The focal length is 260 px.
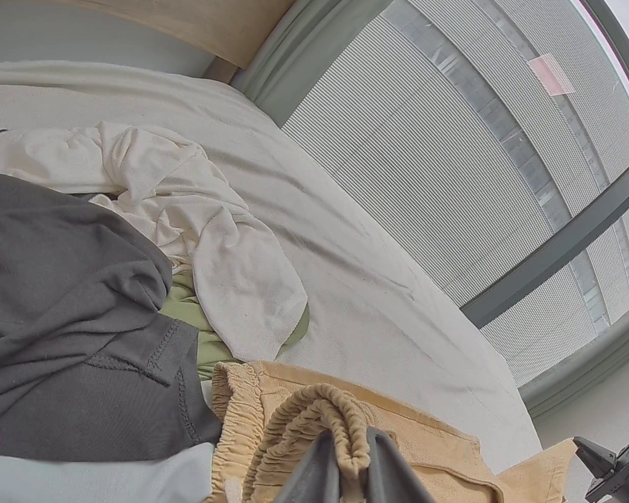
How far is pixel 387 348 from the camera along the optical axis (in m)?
0.393

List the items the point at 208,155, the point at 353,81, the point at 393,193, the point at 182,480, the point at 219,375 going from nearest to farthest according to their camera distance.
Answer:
the point at 182,480 → the point at 219,375 → the point at 208,155 → the point at 353,81 → the point at 393,193

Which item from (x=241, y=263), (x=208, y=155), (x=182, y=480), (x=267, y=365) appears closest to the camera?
(x=182, y=480)

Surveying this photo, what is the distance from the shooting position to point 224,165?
45.0 centimetres

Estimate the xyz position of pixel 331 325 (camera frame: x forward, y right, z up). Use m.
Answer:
(0.343, 0.022, -0.099)

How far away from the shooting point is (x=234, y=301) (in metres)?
0.236

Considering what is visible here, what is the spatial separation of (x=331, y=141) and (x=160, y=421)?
1246 mm

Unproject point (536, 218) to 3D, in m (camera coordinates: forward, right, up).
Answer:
(1.092, 1.135, 0.212)

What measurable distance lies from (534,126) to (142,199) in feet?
4.757

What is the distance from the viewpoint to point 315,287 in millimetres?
381

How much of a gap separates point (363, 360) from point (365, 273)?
0.238 metres

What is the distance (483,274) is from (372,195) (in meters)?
0.755

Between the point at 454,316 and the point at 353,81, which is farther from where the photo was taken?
the point at 353,81

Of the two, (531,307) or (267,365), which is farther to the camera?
(531,307)

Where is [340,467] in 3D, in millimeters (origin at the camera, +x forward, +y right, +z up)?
(54, 5, -55)

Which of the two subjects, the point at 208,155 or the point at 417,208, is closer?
the point at 208,155

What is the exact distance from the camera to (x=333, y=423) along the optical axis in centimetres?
6.9

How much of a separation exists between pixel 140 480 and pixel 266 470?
2.87 inches

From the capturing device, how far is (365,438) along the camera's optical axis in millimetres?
63

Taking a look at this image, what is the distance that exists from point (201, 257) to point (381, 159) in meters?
1.134

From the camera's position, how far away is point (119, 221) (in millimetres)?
176

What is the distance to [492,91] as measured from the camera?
0.952 m

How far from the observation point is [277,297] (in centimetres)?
27.4
